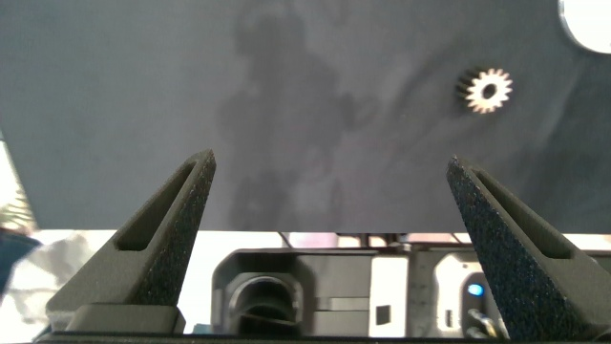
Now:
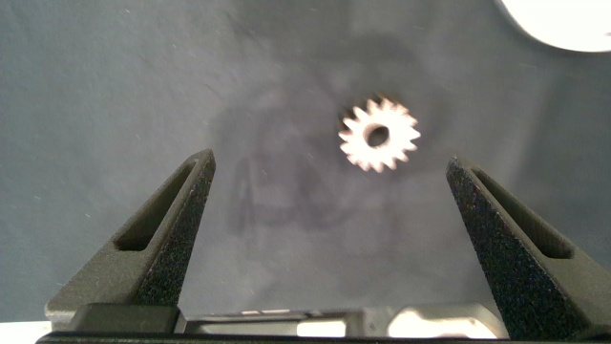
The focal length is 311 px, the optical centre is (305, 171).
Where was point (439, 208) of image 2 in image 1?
[503, 152]
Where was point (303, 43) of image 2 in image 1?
[450, 32]
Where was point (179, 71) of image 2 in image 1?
[374, 40]
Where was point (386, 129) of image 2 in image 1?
[495, 86]
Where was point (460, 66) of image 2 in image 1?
[532, 56]
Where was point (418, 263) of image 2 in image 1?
hidden
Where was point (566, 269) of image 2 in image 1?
on the gripper
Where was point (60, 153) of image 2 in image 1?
[278, 87]
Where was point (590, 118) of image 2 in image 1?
[600, 97]
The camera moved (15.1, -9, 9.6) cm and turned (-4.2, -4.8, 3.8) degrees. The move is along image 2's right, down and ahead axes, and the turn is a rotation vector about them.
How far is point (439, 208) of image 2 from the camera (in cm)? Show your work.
In image 1: (503, 152)
Lens distortion: small
Corrected for the turn = (503, 152) rotated by (4.2, 4.8, -3.8) degrees = (541, 112)
Shift in x = 541 - 439 = 102 px
Pixels from centre = 541 - 305 = 236 px
Depth = (focal length * move right - pixels from centre * move ahead) / shift = (311 * 15.1 - 236 * 9.6) / 102 = (4696.1 - 2265.6) / 102 = 2430.5 / 102 = 23.8 cm
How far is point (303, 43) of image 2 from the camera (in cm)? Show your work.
In image 1: (450, 32)
Lens distortion: small
Corrected for the turn = (450, 32) rotated by (4.2, 4.8, -3.8) degrees = (478, -14)
Shift in x = 478 - 303 = 175 px
Pixels from centre = 478 - 305 = 173 px
Depth = (focal length * move right - pixels from centre * move ahead) / shift = (311 * 15.1 - 173 * 9.6) / 175 = (4696.1 - 1660.8) / 175 = 3035.3 / 175 = 17.3 cm
